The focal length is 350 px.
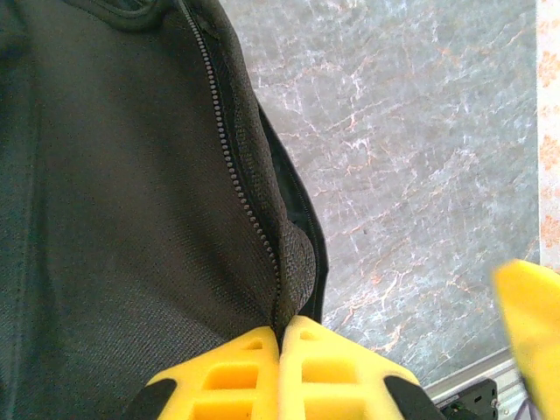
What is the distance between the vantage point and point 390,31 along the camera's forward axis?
0.403 metres

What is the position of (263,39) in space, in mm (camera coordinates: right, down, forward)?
(-12, -168, 337)

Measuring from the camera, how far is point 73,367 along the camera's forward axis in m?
0.188

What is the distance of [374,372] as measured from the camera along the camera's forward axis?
67 millimetres

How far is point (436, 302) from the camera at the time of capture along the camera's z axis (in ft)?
1.518

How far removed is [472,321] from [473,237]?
12.4 cm

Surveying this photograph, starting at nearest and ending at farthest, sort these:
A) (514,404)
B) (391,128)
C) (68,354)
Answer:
(68,354), (391,128), (514,404)

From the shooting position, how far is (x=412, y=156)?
1.408 feet

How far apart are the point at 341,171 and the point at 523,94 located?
1.177 ft

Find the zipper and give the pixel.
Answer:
(232, 167)

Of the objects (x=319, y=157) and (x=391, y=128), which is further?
(x=391, y=128)

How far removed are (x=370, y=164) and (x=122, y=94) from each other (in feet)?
0.929

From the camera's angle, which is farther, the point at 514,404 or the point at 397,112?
the point at 514,404

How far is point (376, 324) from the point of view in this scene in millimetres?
419

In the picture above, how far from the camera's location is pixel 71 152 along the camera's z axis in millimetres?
200

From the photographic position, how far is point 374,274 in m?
0.413

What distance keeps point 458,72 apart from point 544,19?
219 mm

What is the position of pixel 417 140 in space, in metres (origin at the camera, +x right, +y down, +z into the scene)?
(0.179, -0.089, 0.431)
